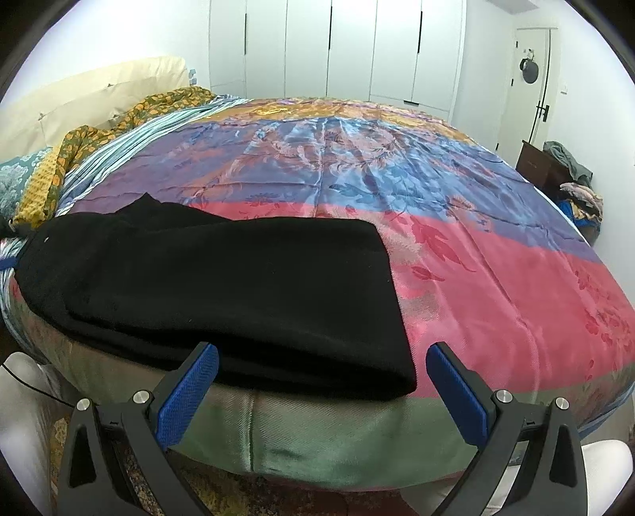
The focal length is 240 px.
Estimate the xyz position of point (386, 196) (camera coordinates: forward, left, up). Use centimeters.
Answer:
(34.6, -9.7, 11.6)

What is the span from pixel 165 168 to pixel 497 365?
0.669 meters

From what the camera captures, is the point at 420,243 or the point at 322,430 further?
the point at 420,243

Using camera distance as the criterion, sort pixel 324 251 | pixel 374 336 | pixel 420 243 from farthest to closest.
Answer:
pixel 420 243 > pixel 324 251 > pixel 374 336

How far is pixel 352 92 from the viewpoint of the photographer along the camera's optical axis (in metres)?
1.783

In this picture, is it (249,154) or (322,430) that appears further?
(249,154)

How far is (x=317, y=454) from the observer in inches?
4.85

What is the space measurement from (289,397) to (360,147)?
1.751ft

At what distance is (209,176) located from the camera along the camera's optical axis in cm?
40.7

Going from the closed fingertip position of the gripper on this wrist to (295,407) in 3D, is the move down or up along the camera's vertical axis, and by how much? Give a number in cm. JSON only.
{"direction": "down", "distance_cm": 4.2}

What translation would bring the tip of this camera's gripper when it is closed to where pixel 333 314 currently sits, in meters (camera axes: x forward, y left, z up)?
(0.039, -0.006, 0.008)

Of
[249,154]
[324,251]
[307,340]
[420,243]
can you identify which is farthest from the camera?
[249,154]

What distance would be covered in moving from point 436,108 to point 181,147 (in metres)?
2.275

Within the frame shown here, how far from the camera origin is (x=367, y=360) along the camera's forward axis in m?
0.125

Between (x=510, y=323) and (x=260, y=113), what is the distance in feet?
3.733

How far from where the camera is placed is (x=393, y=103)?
1.801 meters

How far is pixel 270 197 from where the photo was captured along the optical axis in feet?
1.116

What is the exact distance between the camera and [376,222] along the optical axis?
294mm

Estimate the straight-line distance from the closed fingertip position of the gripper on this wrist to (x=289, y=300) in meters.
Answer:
0.058

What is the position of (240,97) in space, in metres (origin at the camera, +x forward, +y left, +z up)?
(1.863, 0.815, 1.762)

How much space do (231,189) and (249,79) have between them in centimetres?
228.0

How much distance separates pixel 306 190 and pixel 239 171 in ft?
0.527

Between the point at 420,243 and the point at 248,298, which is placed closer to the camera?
the point at 248,298

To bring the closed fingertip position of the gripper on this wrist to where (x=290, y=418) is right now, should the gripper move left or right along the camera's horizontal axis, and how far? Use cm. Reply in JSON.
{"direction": "left", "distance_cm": 2.0}

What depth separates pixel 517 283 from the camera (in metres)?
0.217

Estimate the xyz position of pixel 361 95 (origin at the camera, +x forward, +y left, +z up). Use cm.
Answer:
(179.2, -36.2, 165.1)

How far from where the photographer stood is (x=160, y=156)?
0.512 metres
